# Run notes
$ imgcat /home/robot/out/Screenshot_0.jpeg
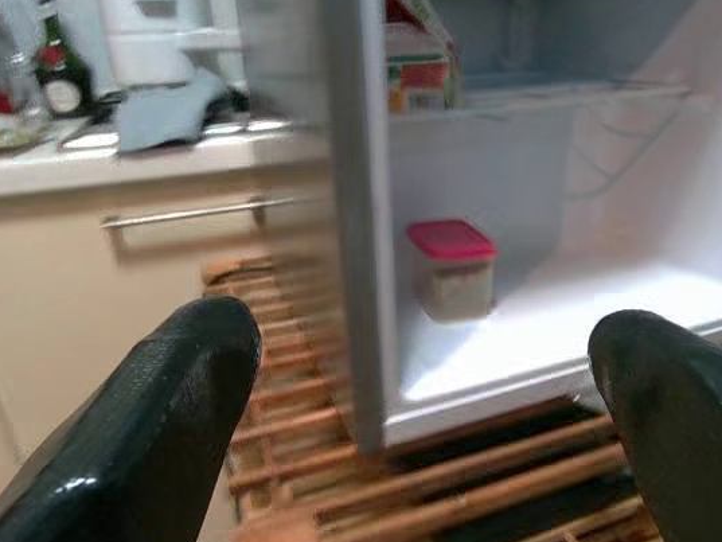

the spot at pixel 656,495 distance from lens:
81 millimetres.
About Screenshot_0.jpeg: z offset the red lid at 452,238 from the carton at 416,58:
78 millimetres.
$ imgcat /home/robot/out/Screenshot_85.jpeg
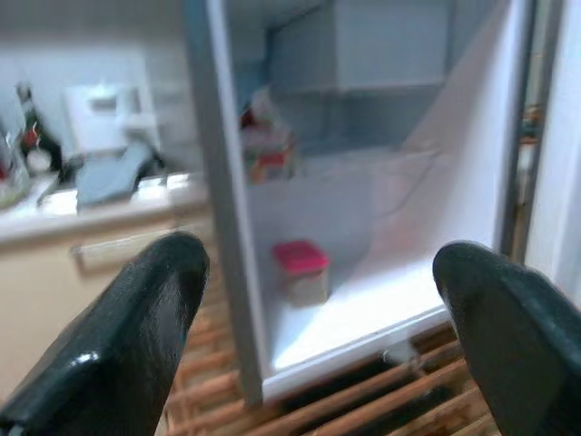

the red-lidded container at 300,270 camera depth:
482 millimetres.
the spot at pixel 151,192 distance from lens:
716 millimetres.
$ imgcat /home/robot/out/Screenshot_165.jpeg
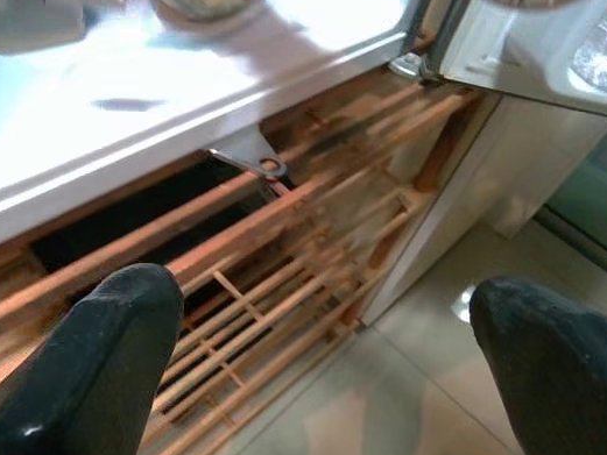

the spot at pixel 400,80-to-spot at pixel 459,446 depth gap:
457 millimetres.
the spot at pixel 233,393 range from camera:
787 millimetres.
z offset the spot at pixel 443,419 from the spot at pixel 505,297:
777 millimetres.
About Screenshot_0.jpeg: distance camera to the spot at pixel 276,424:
440 millimetres.
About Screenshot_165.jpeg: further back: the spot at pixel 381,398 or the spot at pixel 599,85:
The spot at pixel 381,398.
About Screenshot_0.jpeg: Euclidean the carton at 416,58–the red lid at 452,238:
161 millimetres.
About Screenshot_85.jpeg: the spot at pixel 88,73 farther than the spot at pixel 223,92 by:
563 millimetres.
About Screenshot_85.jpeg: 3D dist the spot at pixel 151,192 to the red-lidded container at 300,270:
386 millimetres.
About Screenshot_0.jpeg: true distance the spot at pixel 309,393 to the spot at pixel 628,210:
394 millimetres.
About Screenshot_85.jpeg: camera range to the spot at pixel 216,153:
300 millimetres.
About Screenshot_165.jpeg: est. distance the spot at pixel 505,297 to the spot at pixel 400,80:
338 millimetres.
